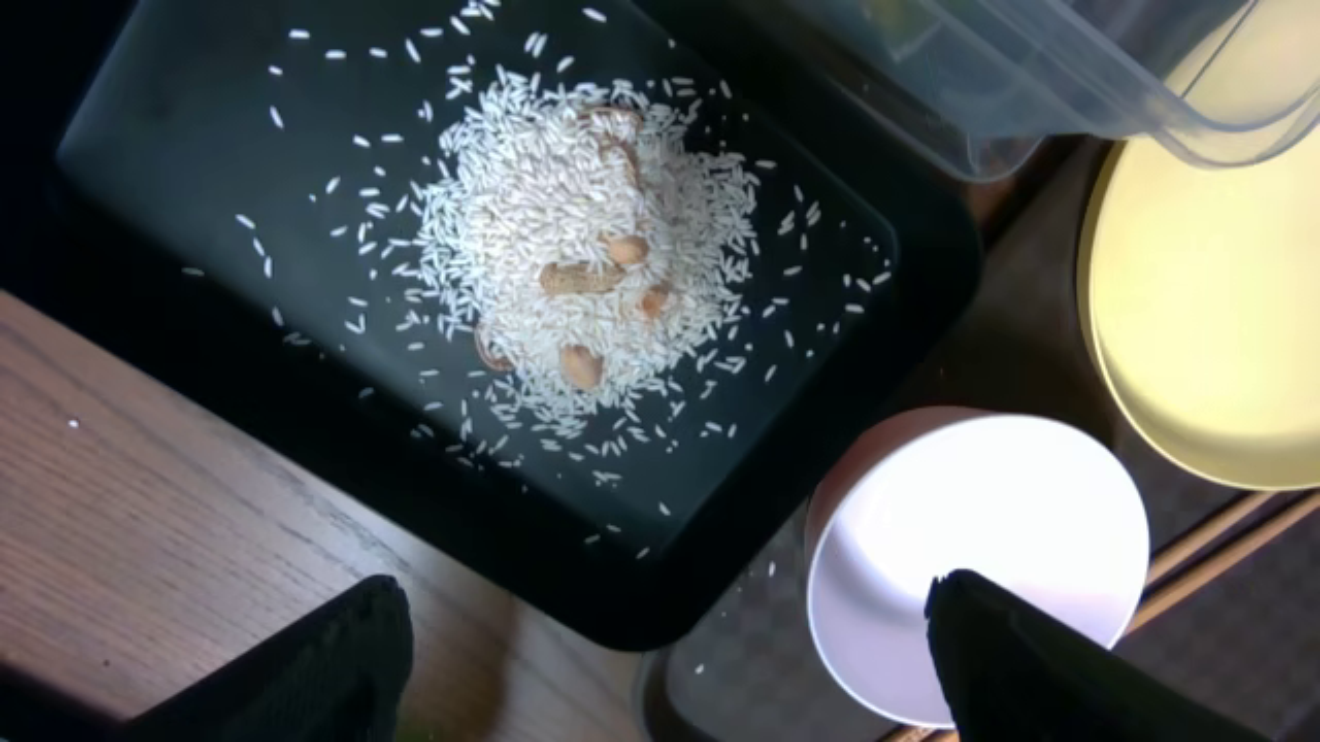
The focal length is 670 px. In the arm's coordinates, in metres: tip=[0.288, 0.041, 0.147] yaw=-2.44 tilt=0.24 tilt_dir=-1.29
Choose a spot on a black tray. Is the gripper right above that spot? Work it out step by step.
Black tray: pixel (180, 161)
Going straight down, the gripper lands at: (621, 366)
Gap right in the image ≈ -0.144 m
Gap up in the image ≈ 0.069 m
Image right, in the arm's axes = (cos(yaw), sin(yaw)) = (cos(-2.44), sin(-2.44)) = (-0.764, -0.645)
Image up, in the arm's axes = (-sin(yaw), cos(yaw)) = (0.645, -0.764)
Move = gap right · image right + gap up · image up = -0.144 · (-0.764, -0.645) + 0.069 · (0.645, -0.764) = (0.155, 0.040) m
Target = tip + move = (0.288, 0.041) + (0.155, 0.040) = (0.443, 0.081) m
Length of the move = √(0.155² + 0.040²) = 0.160 m
Lined up (within 0.02 m)? 0.160 ≥ 0.02, so no
